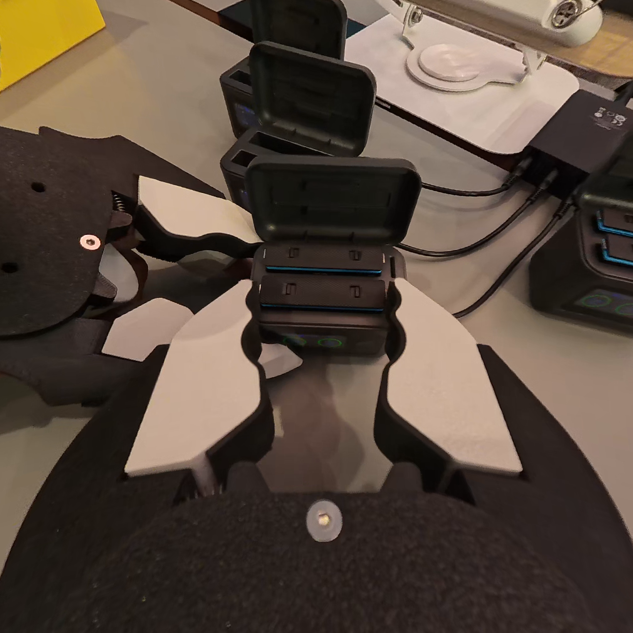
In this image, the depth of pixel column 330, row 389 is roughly 6.9 in.
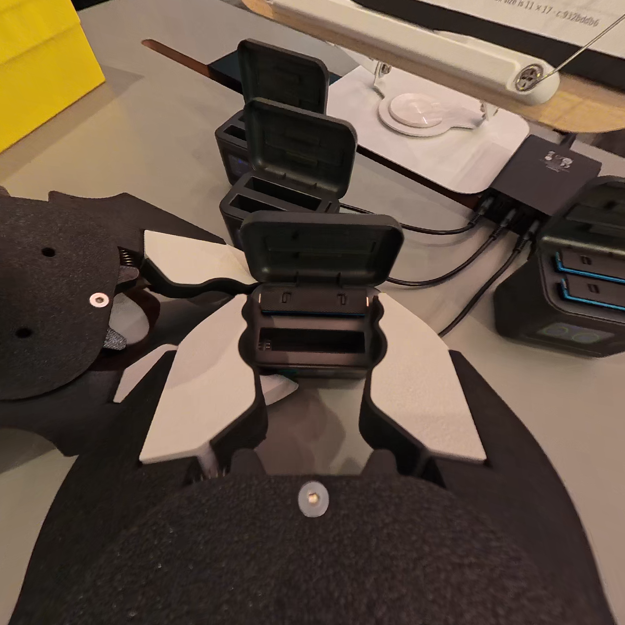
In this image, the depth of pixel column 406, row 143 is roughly 11.2 in.
